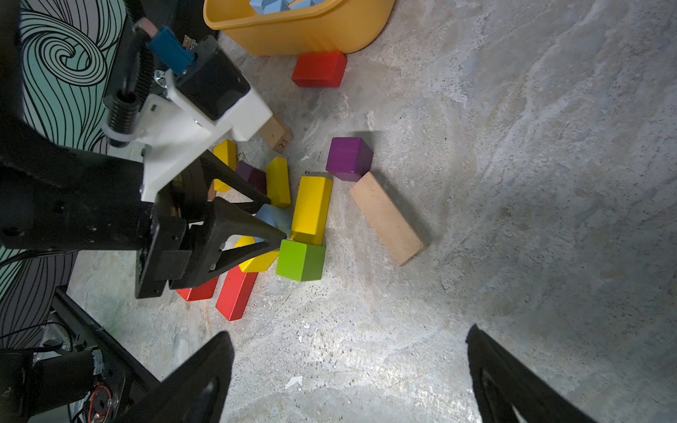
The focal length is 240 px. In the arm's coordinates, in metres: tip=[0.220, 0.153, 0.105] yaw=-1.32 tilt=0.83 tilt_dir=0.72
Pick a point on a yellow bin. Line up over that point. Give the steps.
Yellow bin: at (335, 25)
Going straight down, the gripper lands at: (406, 311)
Gap right in the image ≈ -0.038 m
Gap up in the image ≈ 0.229 m
Image right, in the arm's axes = (cos(yaw), sin(yaw)) = (cos(-1.32), sin(-1.32)) = (0.248, -0.969)
Image up, in the arm's axes = (-sin(yaw), cos(yaw)) = (0.969, 0.248)
Move = gap right × image right + gap up × image up = -0.038 × (0.248, -0.969) + 0.229 × (0.969, 0.248) = (0.212, 0.094) m
Target = tip + move = (0.220, 0.153) + (0.212, 0.094) = (0.432, 0.247) m
Distance to move = √(0.212² + 0.094²) = 0.232 m
Lined up before moving (within 0.02 m)? 0.232 ≥ 0.02, so no
